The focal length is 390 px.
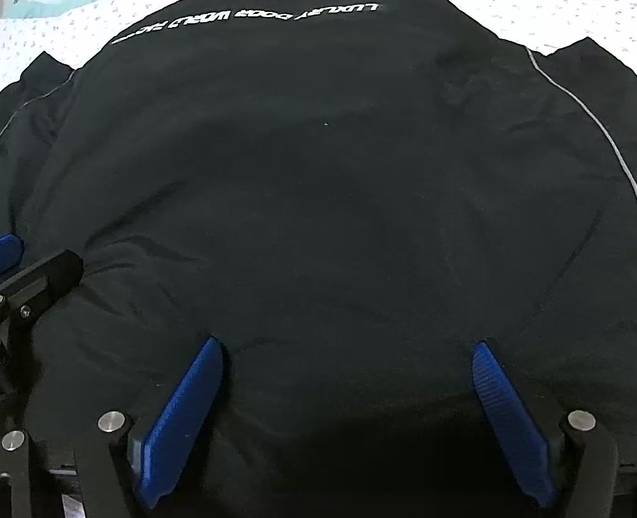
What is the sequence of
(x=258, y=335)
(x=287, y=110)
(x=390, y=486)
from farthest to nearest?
(x=287, y=110) > (x=258, y=335) > (x=390, y=486)

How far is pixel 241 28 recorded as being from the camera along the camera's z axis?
0.557 feet

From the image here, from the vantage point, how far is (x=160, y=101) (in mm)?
162

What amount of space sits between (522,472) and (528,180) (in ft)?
0.333

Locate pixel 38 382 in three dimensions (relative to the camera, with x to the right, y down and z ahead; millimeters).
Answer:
(-109, 48, 115)

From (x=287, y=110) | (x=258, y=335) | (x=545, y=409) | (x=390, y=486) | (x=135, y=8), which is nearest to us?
(x=545, y=409)

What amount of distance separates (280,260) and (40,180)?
16.3 centimetres

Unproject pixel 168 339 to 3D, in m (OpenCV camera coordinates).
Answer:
(-0.051, 0.027, 0.123)

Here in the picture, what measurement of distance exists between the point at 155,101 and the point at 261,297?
0.111 metres

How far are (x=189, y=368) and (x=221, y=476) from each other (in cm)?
3.4

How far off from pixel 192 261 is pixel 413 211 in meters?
0.079

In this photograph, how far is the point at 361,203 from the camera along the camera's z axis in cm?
13.0

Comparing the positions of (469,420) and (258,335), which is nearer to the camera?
(469,420)

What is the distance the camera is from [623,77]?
152 mm

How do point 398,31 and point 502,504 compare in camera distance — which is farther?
point 398,31

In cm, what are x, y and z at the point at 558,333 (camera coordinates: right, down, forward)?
(7.4, 2.4, 10.3)

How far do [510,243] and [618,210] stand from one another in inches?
2.04

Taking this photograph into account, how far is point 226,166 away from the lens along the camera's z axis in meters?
0.145

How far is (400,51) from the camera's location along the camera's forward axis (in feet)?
0.496

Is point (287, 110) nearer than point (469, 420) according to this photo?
No

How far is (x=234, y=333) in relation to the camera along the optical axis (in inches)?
4.76

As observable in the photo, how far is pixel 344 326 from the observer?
11.6 centimetres

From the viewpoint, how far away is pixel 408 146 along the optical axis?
0.444 ft
